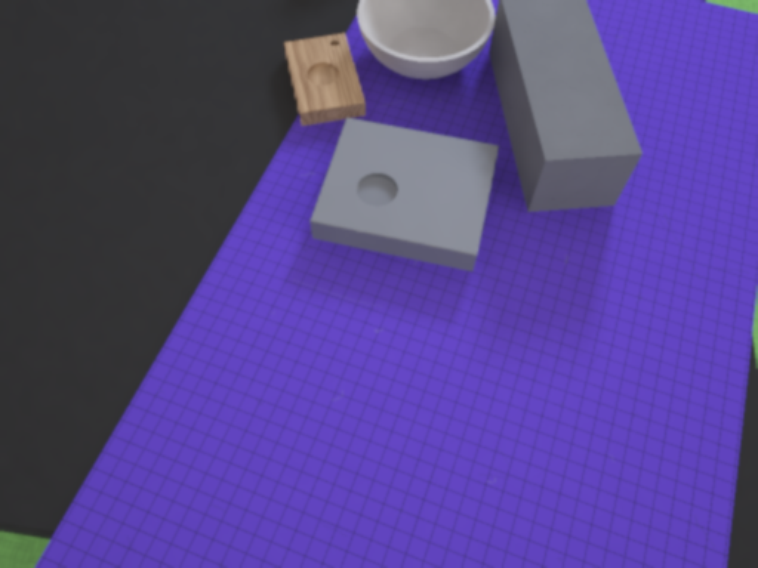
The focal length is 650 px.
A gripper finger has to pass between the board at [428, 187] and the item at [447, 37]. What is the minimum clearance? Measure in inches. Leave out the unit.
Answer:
1.6
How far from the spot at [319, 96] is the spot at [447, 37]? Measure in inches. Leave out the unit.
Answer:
4.0
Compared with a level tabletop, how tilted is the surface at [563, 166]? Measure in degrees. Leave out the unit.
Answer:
88
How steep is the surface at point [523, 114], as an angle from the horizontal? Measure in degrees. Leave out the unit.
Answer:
90
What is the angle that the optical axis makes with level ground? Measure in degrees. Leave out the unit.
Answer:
61
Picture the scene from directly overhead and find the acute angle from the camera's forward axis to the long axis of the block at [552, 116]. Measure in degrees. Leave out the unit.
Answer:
5
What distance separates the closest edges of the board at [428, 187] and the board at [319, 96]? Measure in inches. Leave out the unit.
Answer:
0.6
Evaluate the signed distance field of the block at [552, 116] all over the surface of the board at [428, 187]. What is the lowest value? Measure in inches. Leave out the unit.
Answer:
0.5
